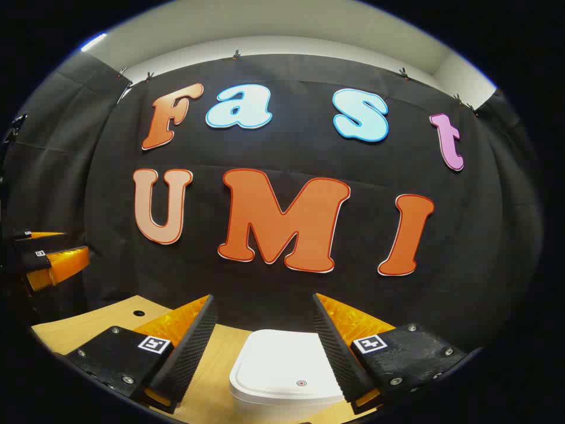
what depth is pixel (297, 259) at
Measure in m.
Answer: 0.530
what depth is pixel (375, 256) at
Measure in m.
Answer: 0.510
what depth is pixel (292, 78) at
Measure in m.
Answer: 0.479
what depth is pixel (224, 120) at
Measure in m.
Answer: 0.512
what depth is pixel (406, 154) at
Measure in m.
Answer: 0.464
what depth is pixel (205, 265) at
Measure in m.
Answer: 0.571
